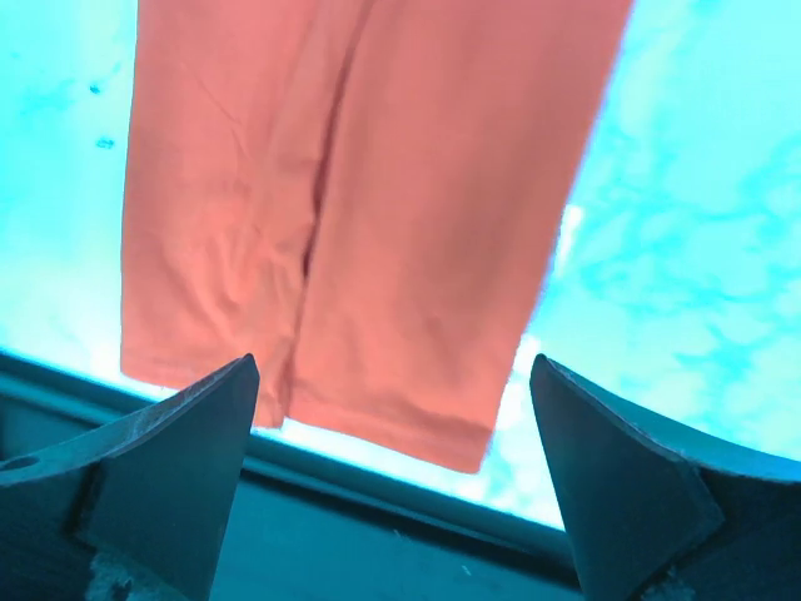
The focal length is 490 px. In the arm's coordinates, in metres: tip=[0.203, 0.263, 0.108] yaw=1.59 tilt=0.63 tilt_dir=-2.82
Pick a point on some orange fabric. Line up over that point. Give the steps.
Orange fabric: at (352, 168)
Where the gripper would land: (435, 294)
Error right in the picture ≈ -0.039 m
Error up in the picture ≈ 0.060 m
Picture right, in the arm's axes = (cos(yaw), sin(yaw)) = (cos(1.59), sin(1.59)) = (-0.019, 1.000)
Picture up, in the arm's axes = (-sin(yaw), cos(yaw)) = (-1.000, -0.019)
Move = error right × picture right + error up × picture up = -0.039 × (-0.019, 1.000) + 0.060 × (-1.000, -0.019) = (-0.059, -0.040) m
Goal = tip + move = (0.203, 0.263) + (-0.059, -0.040) = (0.144, 0.223) m
Length of the move = √((-0.059)² + (-0.040)²) = 0.071 m
Lined up already (within 0.02 m)? 0.071 ≥ 0.02, so no
